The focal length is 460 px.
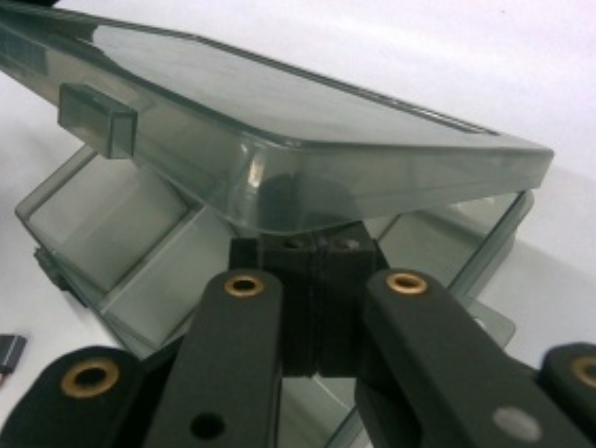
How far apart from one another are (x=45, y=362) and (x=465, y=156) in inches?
8.38

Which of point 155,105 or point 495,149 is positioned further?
point 495,149

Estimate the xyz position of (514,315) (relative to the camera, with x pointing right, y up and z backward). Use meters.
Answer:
(0.079, -0.034, -0.175)

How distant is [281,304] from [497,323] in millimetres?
93

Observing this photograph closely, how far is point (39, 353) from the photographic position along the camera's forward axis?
0.727 feet

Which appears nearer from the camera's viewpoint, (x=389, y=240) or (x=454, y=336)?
(x=454, y=336)

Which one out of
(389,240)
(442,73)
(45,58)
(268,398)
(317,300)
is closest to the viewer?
(268,398)

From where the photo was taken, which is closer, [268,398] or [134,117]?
[268,398]

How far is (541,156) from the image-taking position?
0.156m

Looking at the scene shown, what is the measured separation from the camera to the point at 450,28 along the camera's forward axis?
271mm

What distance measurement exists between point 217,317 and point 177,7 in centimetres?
38.8

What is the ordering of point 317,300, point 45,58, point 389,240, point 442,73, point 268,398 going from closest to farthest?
point 268,398 → point 317,300 → point 45,58 → point 389,240 → point 442,73

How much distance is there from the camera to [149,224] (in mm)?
230

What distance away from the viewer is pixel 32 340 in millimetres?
227

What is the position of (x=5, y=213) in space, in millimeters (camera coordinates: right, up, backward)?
(-196, 7, -295)

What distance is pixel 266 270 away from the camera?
0.275 ft

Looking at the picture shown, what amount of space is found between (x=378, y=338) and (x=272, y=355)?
19mm

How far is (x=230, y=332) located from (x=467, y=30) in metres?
0.257

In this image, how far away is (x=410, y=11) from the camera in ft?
0.950

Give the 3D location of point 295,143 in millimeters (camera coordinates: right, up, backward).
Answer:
(0, 13, -75)

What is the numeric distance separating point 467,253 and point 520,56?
12.0cm

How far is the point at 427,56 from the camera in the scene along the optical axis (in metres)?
0.263

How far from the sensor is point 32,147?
1.078 ft
